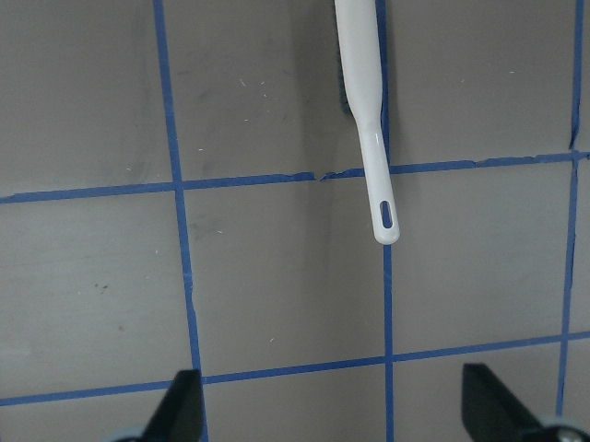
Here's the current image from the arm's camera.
Input: Is the point at (232,51) more than 40 inches from where the picture was taken? (Y/N)
Output: N
Input: Is the point at (142,307) more than 35 inches from where the picture was taken? (Y/N)
Output: N
Input: Is the point at (308,218) more than 40 inches from where the picture was taken? (Y/N)
Output: N
Input: Is the point at (268,38) more than 8 inches from where the picture was taken? (Y/N)
Output: Y
Input: Is the point at (82,311) more than 38 inches from where the picture was taken? (Y/N)
Output: N
Input: Is the point at (371,113) more than 37 inches from where the picture was taken? (Y/N)
Output: N
